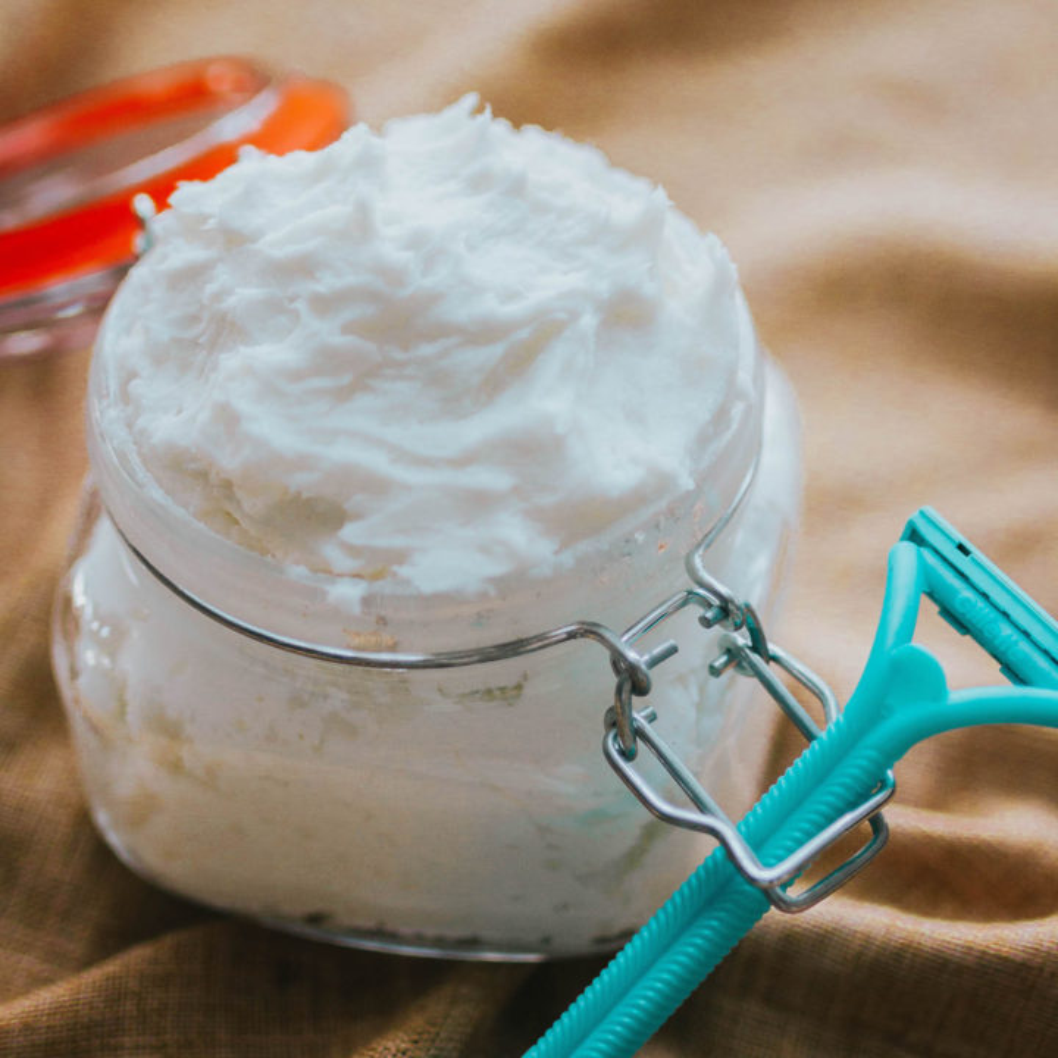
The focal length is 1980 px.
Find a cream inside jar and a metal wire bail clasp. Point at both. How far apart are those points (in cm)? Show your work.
Cream inside jar: pixel (415, 516), depth ≈ 25.0 cm
Metal wire bail clasp: pixel (706, 808), depth ≈ 25.0 cm
Gap in the image plane ≈ 5.2 cm
Depth gap = 25.0 − 25.0 = 0.0 cm
Total distance = √(gap in the image plane² + depth gap²) = √(5.2² + 0.0²) = 5.2 cm
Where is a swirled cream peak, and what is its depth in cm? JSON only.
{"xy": [423, 353], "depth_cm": 25.6}
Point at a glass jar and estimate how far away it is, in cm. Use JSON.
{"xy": [407, 741], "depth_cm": 26.9}
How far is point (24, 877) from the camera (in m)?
0.325
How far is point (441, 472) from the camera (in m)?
0.251
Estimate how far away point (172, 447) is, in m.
0.258
